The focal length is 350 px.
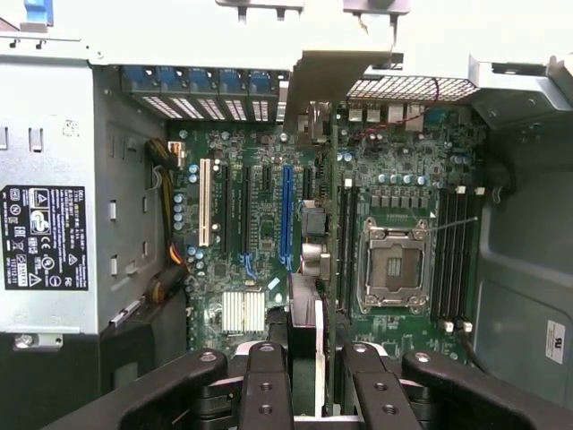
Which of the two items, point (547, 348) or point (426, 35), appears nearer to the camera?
point (547, 348)

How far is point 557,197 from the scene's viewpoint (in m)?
0.271

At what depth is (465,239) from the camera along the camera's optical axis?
0.369m

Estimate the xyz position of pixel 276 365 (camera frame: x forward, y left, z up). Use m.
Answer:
(0.096, 0.003, -0.040)

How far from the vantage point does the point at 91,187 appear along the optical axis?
0.693ft

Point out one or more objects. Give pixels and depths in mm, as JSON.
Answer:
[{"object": "gpu", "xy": [313, 296], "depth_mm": 138}, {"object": "motherboard", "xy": [395, 178], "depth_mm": 357}]

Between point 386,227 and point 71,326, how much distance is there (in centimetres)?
28.7

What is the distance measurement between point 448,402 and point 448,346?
1.079 ft

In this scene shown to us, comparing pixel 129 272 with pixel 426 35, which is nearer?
pixel 129 272

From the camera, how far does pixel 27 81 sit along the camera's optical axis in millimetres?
203

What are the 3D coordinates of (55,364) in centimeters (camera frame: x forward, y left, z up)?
(21.9, 14.4, -9.1)

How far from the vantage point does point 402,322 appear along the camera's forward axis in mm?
378

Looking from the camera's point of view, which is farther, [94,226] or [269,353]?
[94,226]

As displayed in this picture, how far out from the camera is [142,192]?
29.4cm

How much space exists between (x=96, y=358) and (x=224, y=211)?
0.177m

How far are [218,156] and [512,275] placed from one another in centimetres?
30.3

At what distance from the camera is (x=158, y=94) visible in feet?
0.813

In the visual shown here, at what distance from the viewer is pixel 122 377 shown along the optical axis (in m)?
0.237
